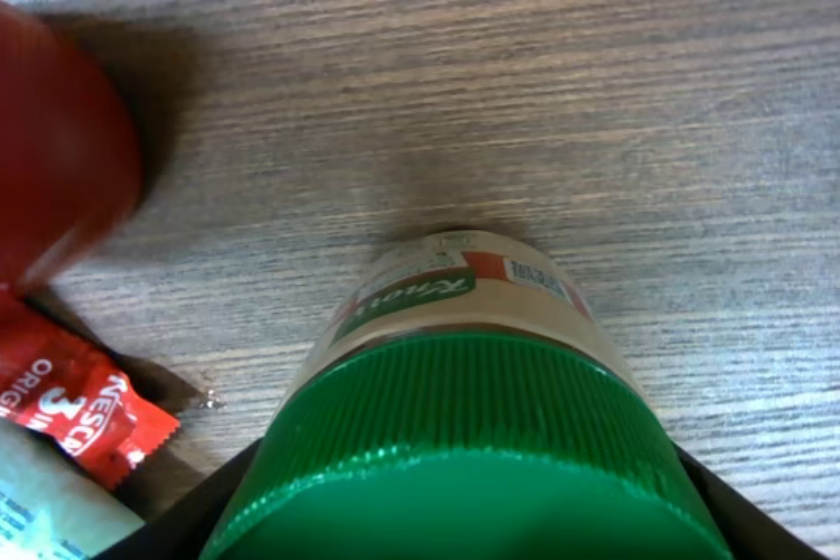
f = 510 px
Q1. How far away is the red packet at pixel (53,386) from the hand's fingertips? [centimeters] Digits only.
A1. 10.5

